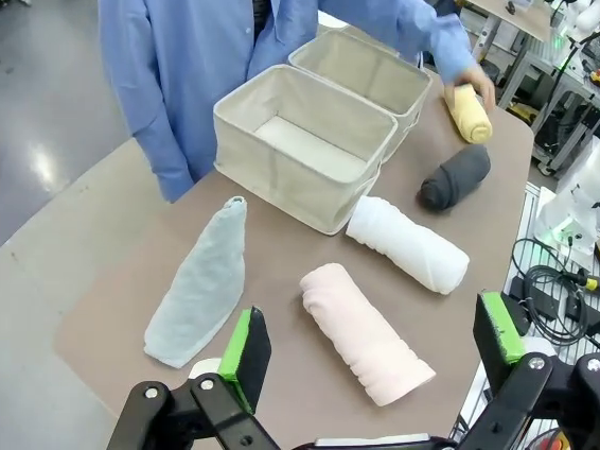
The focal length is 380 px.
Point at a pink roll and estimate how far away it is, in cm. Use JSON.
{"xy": [387, 367], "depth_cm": 47.4}
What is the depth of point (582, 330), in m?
0.778
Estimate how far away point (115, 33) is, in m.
0.529
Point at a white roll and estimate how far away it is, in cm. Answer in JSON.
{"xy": [418, 251], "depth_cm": 60.6}
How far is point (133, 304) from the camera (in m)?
0.522
